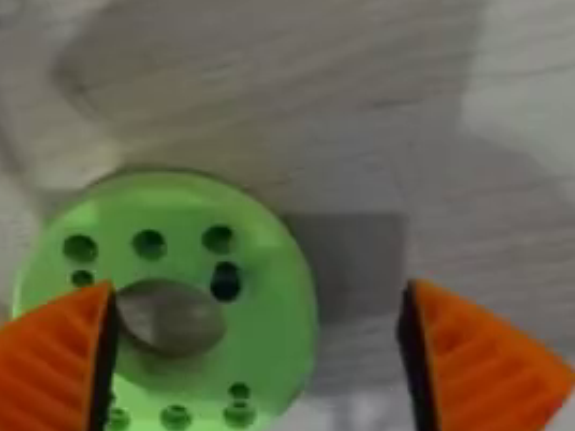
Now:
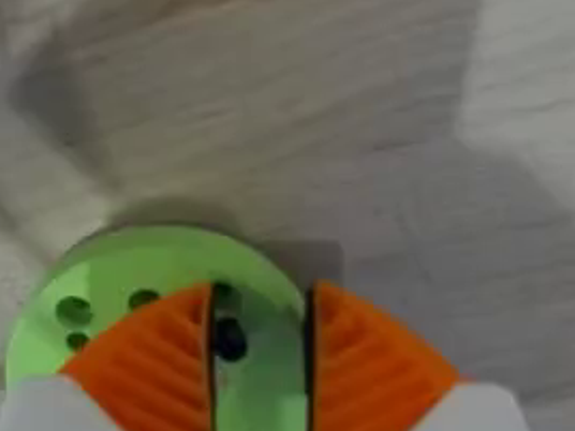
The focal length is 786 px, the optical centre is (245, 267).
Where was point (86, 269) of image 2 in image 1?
[94, 210]
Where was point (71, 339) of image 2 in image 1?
[76, 277]
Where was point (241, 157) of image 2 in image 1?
[246, 109]
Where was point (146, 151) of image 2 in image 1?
[156, 99]
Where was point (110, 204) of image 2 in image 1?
[118, 150]
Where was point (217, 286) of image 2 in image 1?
[219, 228]
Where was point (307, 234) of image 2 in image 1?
[307, 187]
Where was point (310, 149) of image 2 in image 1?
[312, 103]
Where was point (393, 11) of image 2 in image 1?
out of view
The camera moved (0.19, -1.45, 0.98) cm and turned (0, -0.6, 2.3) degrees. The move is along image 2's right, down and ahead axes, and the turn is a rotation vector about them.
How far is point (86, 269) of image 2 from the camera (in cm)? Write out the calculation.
Same point in image 1: (94, 210)
Lens distortion: small
Corrected for the turn = (94, 210) rotated by (0, 0.6, -2.3) degrees = (100, 216)
Parallax in y = 216 - 269 = -53 px
Pixels from centre = 216 - 267 = -51 px
Depth = (focal length · move down - pixels from centre · move ahead) / parallax = (786 · (-1.45) - (-51) · 0.98) / (-53) = (-1139.7 - (-49.98)) / (-53) = -1089.72 / (-53) = 20.6 cm
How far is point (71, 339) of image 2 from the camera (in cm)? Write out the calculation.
Same point in image 1: (76, 277)
Lens distortion: small
Corrected for the turn = (76, 277) rotated by (0, 0.6, -2.3) degrees = (85, 284)
Parallax in y = 284 - 339 = -55 px
Pixels from centre = 284 - 267 = 17 px
Depth = (focal length · move down - pixels from centre · move ahead) / parallax = (786 · (-1.45) - 17 · 0.98) / (-55) = (-1139.7 - 16.66) / (-55) = -1156.36 / (-55) = 21.0 cm
